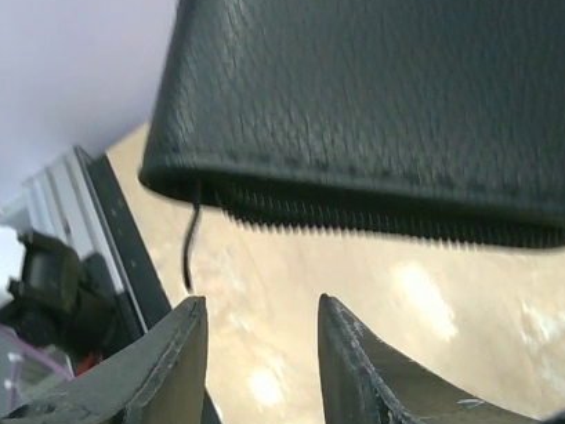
**Depth check: is pixel (144, 130) in front of pixel (457, 25) from the camera's point of view?**
nope

**What's the camera depth reading for pixel (401, 398) (centimeters)?**
It's about 7.7 cm away.

**I want to know how far pixel (357, 383) is from pixel (176, 40). Report lengths in centimeters.**
Roughly 8.0 cm in a straight line.

**Is it pixel (28, 392) or pixel (560, 40) that's closer to the camera?**
Pixel (560, 40) is nearer the lens.

**What's the length of the vector from pixel (144, 130) to pixel (401, 398) (centimeters)?**
It comes to 69.9 cm.

**quick q: pixel (357, 383) farther from cam than pixel (176, 40)?**
nope

**I need the actual distance from pixel (28, 392) to pixel (560, 40), not the on-screen one. Report lengths in centimeters.**
Just about 59.9 cm.

